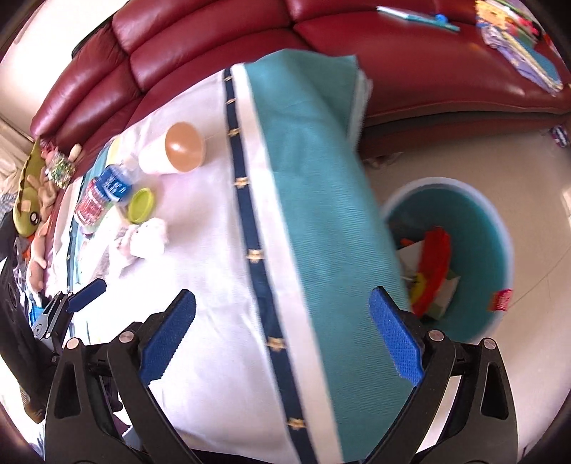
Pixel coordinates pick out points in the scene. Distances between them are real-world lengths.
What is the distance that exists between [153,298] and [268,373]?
0.171m

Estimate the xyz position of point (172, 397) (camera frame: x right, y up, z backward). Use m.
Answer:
(-0.137, -0.208, -0.186)

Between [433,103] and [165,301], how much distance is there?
655 mm

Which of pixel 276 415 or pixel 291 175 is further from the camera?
pixel 291 175

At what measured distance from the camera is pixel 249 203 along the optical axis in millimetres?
238

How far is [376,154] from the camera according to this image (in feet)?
1.949

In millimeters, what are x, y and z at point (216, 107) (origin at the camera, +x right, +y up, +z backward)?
(-113, 209, -322)

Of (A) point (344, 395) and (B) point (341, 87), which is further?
(B) point (341, 87)

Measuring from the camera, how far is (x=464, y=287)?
0.284m

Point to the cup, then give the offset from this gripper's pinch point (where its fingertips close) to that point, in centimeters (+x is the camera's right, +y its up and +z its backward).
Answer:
(175, 150), offset (-13.8, 13.8, -11.3)

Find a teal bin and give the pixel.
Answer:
(475,221)

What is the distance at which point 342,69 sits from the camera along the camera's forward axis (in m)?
0.351

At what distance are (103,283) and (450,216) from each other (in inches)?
19.42

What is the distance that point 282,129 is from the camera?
25.9 cm

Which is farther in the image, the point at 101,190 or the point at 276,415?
the point at 101,190

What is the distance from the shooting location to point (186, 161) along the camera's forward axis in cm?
26.3

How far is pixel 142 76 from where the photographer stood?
24.85 inches

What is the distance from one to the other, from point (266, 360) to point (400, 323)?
150 mm

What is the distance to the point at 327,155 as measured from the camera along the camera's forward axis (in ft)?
0.748
